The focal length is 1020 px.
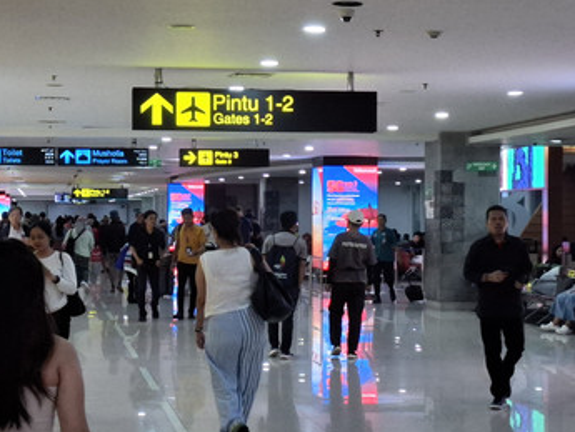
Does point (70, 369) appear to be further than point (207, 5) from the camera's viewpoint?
No

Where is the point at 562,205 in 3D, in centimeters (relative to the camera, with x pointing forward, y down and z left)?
(2324, -23, -624)

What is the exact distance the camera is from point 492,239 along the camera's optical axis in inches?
323

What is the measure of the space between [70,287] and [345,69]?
4910mm

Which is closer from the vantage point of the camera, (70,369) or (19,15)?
(70,369)

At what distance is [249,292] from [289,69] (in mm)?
4856

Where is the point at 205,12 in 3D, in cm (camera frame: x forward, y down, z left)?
(792, -159, 64)

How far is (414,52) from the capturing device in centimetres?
977

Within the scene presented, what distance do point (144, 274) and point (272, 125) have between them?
5.61m

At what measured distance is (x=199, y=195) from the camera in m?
36.3

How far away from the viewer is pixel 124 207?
69.5m

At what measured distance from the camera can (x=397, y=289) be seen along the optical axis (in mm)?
23670

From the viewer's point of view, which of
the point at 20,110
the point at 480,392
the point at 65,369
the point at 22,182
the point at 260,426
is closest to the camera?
the point at 65,369

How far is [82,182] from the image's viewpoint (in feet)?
137

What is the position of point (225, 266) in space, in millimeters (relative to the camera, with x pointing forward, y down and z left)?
(6322, 312, 385)

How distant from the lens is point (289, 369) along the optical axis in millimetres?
10233

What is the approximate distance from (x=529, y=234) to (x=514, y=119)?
26.5ft

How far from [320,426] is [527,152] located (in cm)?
1293

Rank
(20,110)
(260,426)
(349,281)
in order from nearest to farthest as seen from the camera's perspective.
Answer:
(260,426), (349,281), (20,110)

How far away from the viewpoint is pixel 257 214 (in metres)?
39.2

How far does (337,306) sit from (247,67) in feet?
9.09

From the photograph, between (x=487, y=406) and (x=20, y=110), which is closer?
(x=487, y=406)

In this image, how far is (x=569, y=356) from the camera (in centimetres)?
1188
